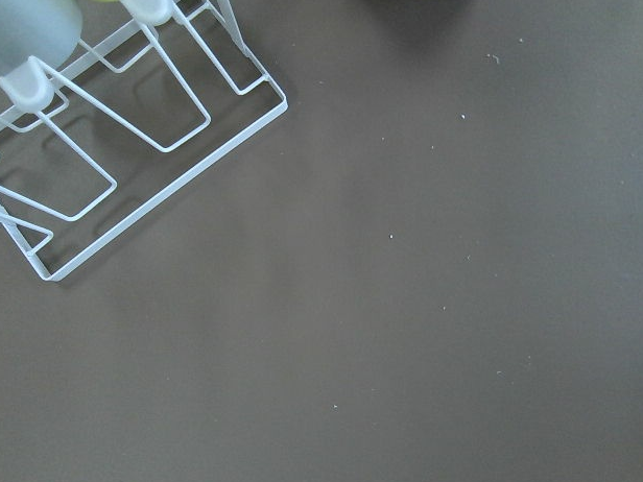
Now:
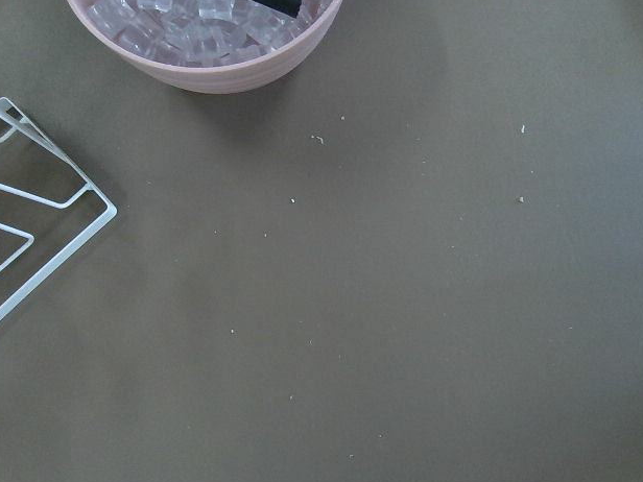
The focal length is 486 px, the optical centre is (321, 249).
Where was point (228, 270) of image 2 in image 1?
[392, 177]
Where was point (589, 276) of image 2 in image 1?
out of view
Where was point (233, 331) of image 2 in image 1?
[392, 237]
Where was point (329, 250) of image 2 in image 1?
[495, 170]
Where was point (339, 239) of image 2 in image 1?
[506, 160]
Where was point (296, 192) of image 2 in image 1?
[468, 109]
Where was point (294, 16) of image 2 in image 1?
out of view
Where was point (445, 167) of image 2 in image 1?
[621, 102]
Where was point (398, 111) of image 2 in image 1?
[578, 39]
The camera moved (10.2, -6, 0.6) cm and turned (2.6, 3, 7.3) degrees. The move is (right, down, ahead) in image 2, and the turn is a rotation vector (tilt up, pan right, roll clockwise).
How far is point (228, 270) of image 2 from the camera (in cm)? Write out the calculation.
Match in image 1: (392, 177)
Lens distortion: small
With the camera's turn undone = (392, 177) rotated by (-2.6, -3, -7.3) degrees = (358, 193)
Disparity in x = 358 - 228 = 130 px
Pixels from centre = 358 - 321 = 37 px
Depth = (focal length * move right - pixels from centre * move ahead) / disparity = (486 * 10.2 - 37 * 0.6) / 130 = (4957.2 - 22.2) / 130 = 4935 / 130 = 38.0 cm
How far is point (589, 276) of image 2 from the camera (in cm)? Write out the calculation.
Match in image 1: out of view, so can't triangulate
Depth by eye: about 38.0 cm
